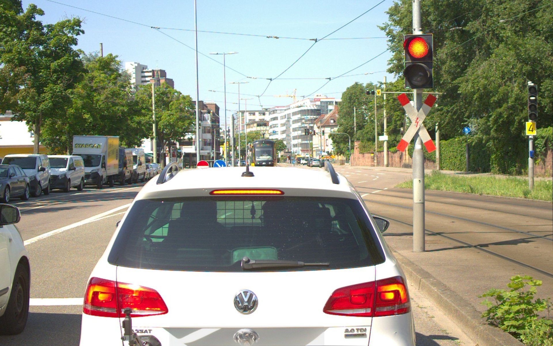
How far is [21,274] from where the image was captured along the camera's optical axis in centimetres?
811

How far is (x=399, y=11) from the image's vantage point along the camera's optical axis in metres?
59.5

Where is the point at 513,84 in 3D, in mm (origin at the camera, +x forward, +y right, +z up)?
(52422, 12659, 4462)

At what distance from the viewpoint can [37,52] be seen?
54.8 meters

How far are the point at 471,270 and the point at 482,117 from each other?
2148 inches

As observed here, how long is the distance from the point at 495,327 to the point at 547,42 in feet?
146

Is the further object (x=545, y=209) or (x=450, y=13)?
(x=450, y=13)

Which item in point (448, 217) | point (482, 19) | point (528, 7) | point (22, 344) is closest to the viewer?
point (22, 344)

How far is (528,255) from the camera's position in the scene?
13.3 meters

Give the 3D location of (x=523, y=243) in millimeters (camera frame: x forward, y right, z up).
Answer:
(15179, 3828, -1123)

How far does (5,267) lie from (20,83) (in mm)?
40339

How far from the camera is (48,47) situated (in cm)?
5895

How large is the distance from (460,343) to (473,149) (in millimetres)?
63351

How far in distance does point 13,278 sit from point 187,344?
413 centimetres

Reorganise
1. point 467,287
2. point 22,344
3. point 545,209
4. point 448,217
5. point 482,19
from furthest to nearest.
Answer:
point 482,19 > point 545,209 > point 448,217 > point 467,287 > point 22,344

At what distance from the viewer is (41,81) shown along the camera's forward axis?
178ft

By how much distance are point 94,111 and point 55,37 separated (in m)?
10.2

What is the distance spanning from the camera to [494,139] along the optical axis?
5632 centimetres

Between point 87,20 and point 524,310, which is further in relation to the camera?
point 87,20

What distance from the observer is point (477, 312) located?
8.73 meters

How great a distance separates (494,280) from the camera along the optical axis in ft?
35.1

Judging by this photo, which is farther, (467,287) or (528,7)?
(528,7)

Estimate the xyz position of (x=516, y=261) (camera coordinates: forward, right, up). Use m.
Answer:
(12.57, 3.08, -1.16)
